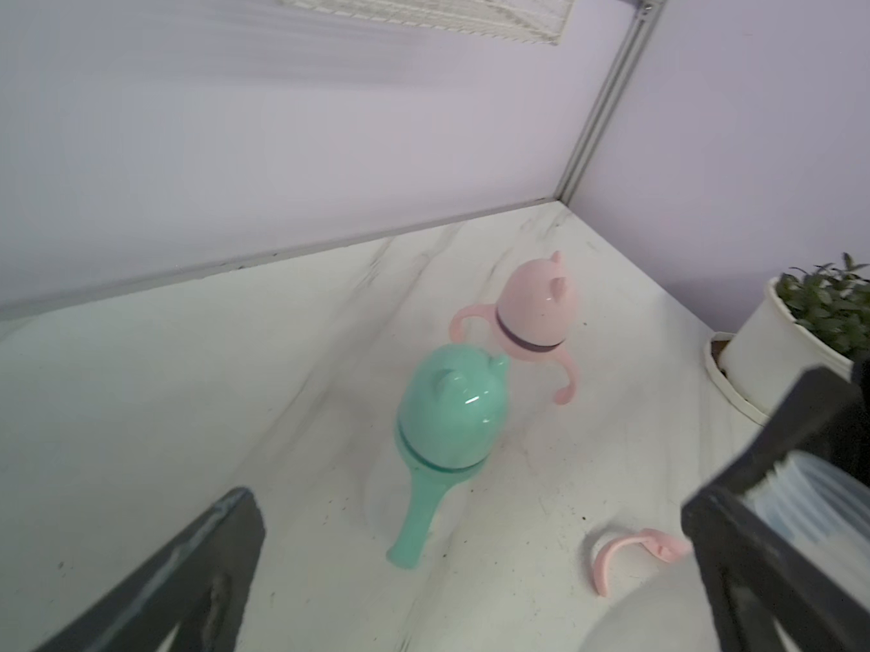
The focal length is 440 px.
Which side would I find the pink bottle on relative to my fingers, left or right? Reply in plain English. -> That's right.
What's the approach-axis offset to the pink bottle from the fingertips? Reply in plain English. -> About 0.247 metres, forward only.
